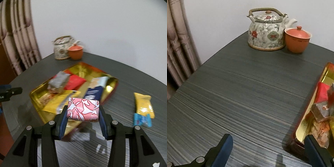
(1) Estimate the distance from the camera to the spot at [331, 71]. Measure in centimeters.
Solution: 26.3 cm
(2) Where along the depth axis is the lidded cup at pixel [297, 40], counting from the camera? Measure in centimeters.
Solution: 31.9 cm
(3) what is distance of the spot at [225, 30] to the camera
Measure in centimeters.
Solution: 60.6 cm
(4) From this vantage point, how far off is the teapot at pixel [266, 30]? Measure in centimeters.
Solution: 33.5 cm
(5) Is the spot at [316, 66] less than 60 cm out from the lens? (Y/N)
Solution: Y
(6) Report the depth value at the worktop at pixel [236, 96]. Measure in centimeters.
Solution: 25.5 cm
